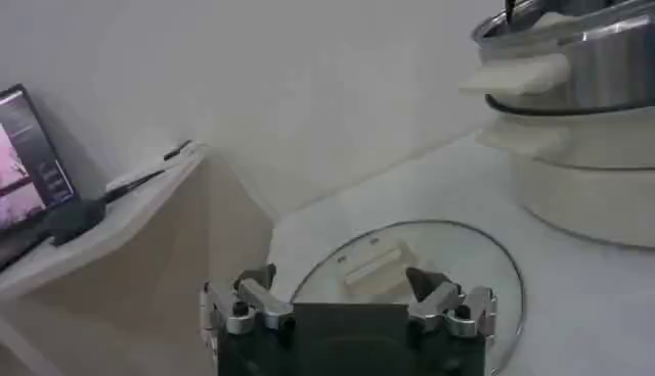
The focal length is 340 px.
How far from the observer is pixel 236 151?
0.67 metres

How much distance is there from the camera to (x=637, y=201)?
0.29 m

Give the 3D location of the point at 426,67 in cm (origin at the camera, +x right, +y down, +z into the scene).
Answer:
(18.9, -22.6, 63.1)

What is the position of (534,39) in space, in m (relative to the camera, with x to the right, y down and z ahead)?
(0.169, -0.120, 0.270)

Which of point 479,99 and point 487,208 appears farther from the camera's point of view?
point 479,99

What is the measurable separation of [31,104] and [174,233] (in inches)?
13.39

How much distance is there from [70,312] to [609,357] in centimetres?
96.3

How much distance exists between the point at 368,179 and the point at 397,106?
0.16m

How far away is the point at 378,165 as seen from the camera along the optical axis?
704 millimetres

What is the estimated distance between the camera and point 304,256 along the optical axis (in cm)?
56.4

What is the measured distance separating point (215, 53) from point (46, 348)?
2.653 ft

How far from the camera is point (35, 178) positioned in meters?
0.60

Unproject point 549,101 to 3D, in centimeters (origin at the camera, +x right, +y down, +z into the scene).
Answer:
(19.1, -7.4, 28.6)

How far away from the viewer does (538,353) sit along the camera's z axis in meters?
0.28

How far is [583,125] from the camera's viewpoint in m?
0.28

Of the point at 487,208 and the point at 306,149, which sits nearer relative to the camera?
the point at 487,208

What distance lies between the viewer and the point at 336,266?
0.48 meters

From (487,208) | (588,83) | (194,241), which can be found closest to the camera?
(588,83)

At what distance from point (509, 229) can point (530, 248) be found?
0.04m

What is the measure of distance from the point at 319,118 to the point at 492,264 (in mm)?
409

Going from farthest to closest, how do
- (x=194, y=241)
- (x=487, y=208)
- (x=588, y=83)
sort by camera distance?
(x=194, y=241) → (x=487, y=208) → (x=588, y=83)

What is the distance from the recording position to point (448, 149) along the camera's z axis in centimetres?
65.3

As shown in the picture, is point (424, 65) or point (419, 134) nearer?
point (424, 65)
